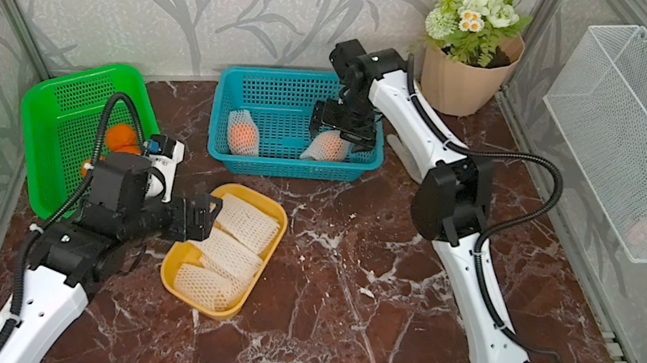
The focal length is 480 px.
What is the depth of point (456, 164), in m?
0.67
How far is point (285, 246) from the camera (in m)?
0.94
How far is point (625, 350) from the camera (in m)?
0.85
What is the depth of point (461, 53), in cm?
97.2
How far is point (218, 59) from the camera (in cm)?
122.0
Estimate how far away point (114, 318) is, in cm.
85.8
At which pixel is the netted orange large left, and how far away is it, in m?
(243, 138), 1.027 m
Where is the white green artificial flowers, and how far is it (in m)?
(477, 24), 0.886 m
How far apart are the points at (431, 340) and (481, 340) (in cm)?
18.7
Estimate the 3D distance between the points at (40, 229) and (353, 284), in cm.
57.6
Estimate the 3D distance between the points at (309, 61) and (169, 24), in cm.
36.2
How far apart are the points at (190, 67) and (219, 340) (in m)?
0.67
